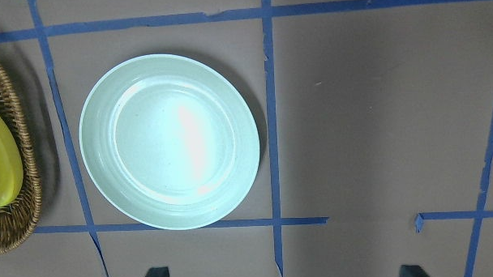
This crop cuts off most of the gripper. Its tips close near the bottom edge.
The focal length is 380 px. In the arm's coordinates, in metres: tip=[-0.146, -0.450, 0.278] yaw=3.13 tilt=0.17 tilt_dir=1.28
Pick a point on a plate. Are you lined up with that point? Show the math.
Plate: pixel (169, 138)
Going straight down, the gripper lands at: (283, 125)
Error right in the picture ≈ -0.127 m
Error up in the picture ≈ -0.012 m
Picture right, in the arm's axes = (cos(yaw), sin(yaw)) = (cos(3.13), sin(3.13)) = (-1.000, 0.012)
Picture up, in the arm's axes = (-sin(yaw), cos(yaw)) = (-0.012, -1.000)
Move = error right · picture right + error up · picture up = -0.127 · (-1.000, 0.012) + (-0.012) · (-0.012, -1.000) = (0.127, 0.010) m
Target = tip + move = (-0.146, -0.450) + (0.127, 0.010) = (-0.019, -0.440) m
Length of the move = √(0.127² + 0.010²) = 0.127 m
Lined up (within 0.02 m)? 0.127 ≥ 0.02, so no
